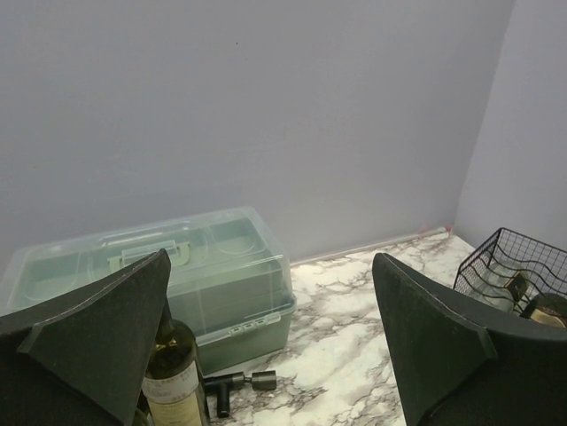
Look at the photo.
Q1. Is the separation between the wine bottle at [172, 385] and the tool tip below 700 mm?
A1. yes

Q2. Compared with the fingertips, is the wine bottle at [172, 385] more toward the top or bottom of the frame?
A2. bottom

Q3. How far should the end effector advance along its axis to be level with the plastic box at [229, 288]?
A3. ~167 mm

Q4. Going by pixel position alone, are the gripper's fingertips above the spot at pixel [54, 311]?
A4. yes

